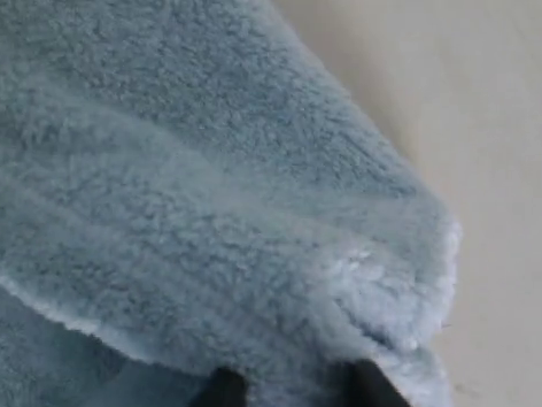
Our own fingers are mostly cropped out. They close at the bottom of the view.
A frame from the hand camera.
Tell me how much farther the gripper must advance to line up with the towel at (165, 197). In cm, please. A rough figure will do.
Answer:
roughly 2 centimeters
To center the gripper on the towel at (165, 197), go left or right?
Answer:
left
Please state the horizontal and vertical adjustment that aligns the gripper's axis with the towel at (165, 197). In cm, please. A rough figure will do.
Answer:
3 centimeters left and 4 centimeters up
